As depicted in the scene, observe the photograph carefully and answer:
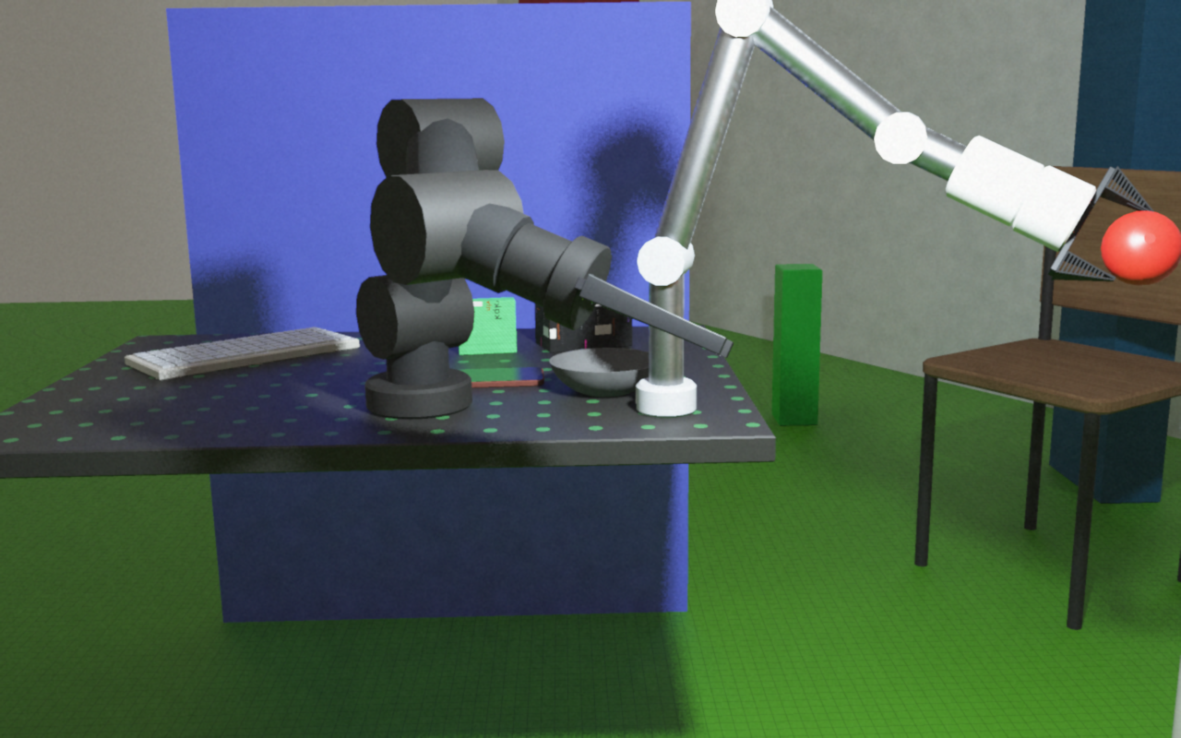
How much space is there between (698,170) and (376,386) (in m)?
0.447

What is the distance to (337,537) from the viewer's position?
228.8 centimetres

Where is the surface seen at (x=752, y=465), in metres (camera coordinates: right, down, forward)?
(0.456, 0.271, 3.263)

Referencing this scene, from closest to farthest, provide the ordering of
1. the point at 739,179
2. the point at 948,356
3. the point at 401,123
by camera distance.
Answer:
the point at 401,123
the point at 948,356
the point at 739,179

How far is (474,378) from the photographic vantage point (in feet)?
4.926

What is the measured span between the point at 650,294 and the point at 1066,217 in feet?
1.457

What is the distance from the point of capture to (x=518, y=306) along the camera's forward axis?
7.194ft

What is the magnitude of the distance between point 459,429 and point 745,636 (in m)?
1.124

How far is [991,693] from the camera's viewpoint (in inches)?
78.96

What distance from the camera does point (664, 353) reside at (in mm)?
1328

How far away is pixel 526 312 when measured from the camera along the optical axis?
2195 mm

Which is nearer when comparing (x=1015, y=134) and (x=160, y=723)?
(x=160, y=723)

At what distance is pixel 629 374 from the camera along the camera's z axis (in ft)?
4.571

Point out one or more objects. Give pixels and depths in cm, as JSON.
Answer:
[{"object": "keyboard", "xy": [238, 352], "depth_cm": 164.5}]

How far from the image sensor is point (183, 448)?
49.01 inches

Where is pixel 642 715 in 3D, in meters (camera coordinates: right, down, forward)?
(0.088, 0.583, 1.950)

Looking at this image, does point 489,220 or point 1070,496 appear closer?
point 489,220

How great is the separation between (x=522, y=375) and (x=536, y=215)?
706mm
